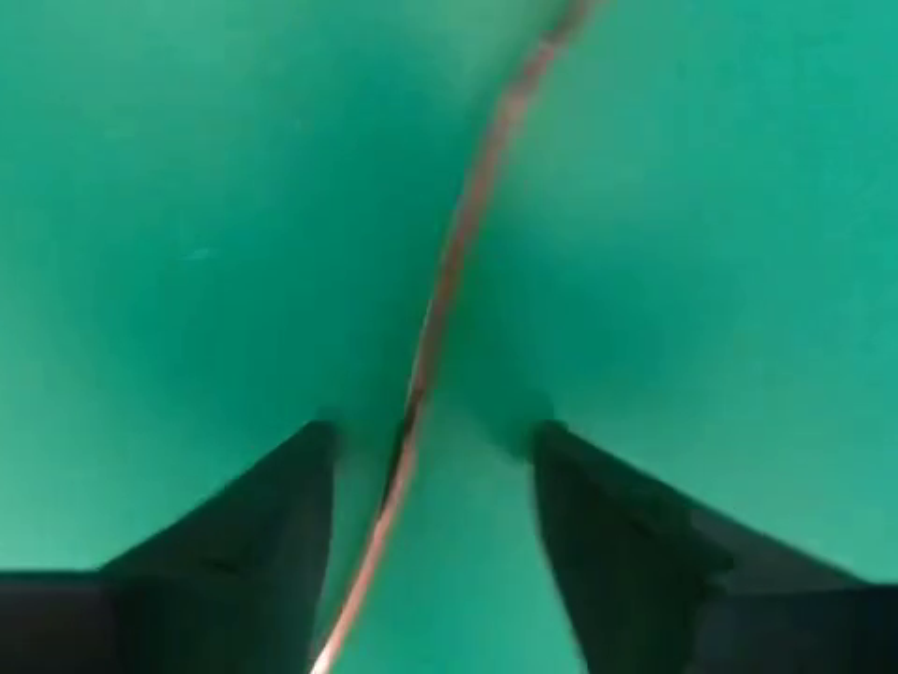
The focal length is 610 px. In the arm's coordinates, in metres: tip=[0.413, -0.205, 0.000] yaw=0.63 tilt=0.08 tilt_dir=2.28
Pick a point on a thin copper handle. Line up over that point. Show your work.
Thin copper handle: pixel (431, 337)
Going straight down, the gripper lands at: (434, 440)
Offset right in the image ≈ -0.001 m
Offset up in the image ≈ 0.019 m
Image right, in the arm's axes = (cos(yaw), sin(yaw)) = (cos(0.63), sin(0.63)) = (0.808, 0.589)
Image up, in the arm's axes = (-sin(yaw), cos(yaw)) = (-0.589, 0.808)
Move = offset right * image right + offset up * image up = -0.001 * (0.808, 0.589) + 0.019 * (-0.589, 0.808) = (-0.012, 0.015) m
Goal = tip + move = (0.413, -0.205) + (-0.012, 0.015) = (0.401, -0.190) m
Distance to move = sqrt((-0.012)^2 + 0.015^2) = 0.019 m
Lined up before moving (within 0.02 m)? 0.019 < 0.02, so yes
